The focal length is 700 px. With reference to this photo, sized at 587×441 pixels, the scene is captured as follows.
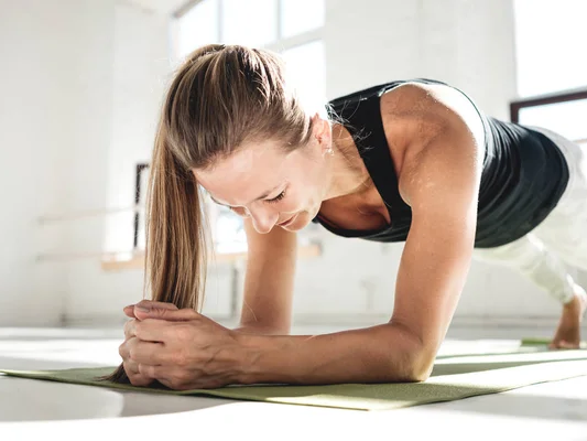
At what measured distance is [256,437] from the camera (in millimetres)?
683

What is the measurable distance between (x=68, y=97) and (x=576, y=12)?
4.19 metres

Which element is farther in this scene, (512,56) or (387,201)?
(512,56)

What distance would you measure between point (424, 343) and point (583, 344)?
1.51 meters

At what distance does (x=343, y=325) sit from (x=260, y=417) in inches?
149

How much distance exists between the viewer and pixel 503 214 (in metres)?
1.57

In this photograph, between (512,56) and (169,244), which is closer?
(169,244)

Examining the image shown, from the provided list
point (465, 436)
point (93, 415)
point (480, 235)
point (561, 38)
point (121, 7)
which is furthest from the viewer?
point (121, 7)

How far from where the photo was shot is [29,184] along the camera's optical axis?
19.2 feet

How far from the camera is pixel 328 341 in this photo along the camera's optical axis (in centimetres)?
102

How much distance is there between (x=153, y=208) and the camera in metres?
1.20

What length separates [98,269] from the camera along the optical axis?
6.07 metres

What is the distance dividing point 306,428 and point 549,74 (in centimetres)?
399

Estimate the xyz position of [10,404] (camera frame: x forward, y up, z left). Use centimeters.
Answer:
(93, -24, 38)

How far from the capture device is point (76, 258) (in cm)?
606

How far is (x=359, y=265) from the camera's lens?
15.3 feet

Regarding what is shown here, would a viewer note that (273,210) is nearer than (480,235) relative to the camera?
Yes

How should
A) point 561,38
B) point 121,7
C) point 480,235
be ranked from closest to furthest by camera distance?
point 480,235 < point 561,38 < point 121,7

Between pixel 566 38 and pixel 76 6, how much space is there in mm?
4248

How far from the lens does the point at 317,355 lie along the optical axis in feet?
3.35

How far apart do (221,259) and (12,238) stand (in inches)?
81.0

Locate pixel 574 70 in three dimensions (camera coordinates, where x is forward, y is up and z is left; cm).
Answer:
(413, 89, -167)

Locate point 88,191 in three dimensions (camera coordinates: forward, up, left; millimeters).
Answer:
(6082, 253, 1777)
